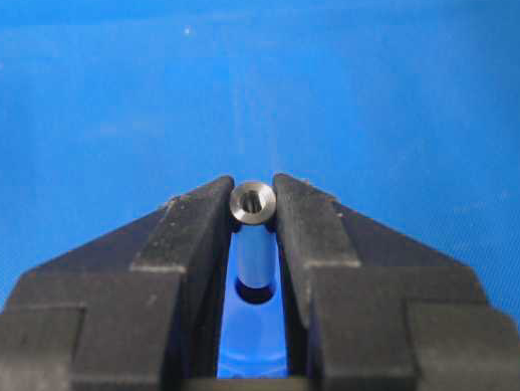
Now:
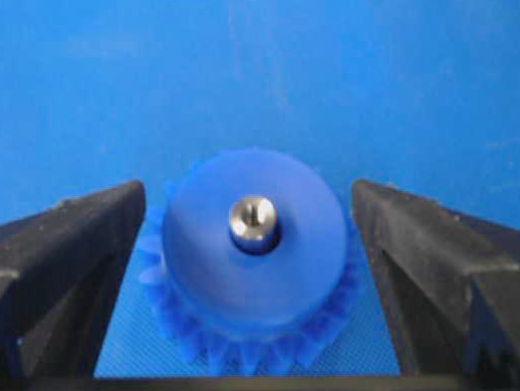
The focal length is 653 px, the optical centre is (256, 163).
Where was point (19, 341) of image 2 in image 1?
on the gripper
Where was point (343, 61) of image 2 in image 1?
[330, 138]
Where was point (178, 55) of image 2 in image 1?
[191, 133]
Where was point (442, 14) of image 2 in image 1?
[414, 97]
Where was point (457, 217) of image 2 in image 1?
on the gripper
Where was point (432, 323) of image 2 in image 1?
on the gripper
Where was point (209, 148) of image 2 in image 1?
hidden
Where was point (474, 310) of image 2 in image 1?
on the gripper
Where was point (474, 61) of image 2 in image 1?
[440, 138]
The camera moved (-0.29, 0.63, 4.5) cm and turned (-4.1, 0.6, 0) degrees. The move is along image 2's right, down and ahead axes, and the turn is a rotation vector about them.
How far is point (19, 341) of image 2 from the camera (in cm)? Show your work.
Same point in image 1: it moves with the camera, so can't triangulate
Depth by eye ≈ 9.5 cm
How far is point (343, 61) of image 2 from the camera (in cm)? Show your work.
Same point in image 1: (330, 138)
Lens distortion: small
Corrected for the turn = (330, 138) rotated by (4.1, -0.6, 0) degrees = (323, 91)
Parallax in y = 91 − 61 = 30 px
Pixels from centre = 91 − 163 = -72 px
Depth = (focal length × move down − pixels from centre × move ahead) / parallax = (653 × 0.63 − (-72) × 4.5) / 30 = (411.39 − (-324)) / 30 = 735.39 / 30 = 24.5 cm
